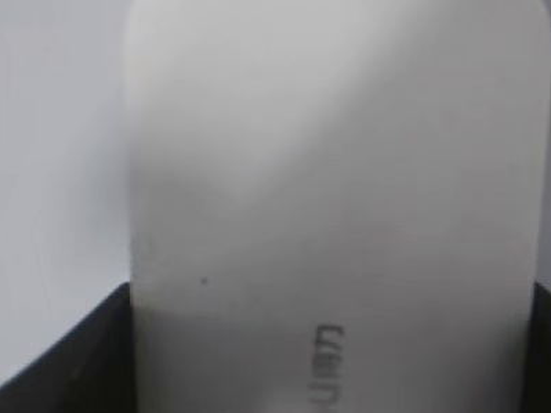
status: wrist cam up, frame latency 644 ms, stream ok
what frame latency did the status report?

644 ms

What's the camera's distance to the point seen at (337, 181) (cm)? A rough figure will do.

9 centimeters

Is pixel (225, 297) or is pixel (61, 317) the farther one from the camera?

Pixel (61, 317)

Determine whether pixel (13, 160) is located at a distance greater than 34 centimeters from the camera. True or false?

False

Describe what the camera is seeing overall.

A smooth, pale object fills most of the view, with a small dark speck and some sideways printed characters on its lower part. Behind it is a plain light grey surface, with dark areas in the bottom corners. The whole image is soft and out of focus.

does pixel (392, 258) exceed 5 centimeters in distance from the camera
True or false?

True

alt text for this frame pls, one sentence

Blurry close-up of a pale grey-white object with faint dark printed characters near its lower edge.

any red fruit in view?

No, there's no red fruit in view.

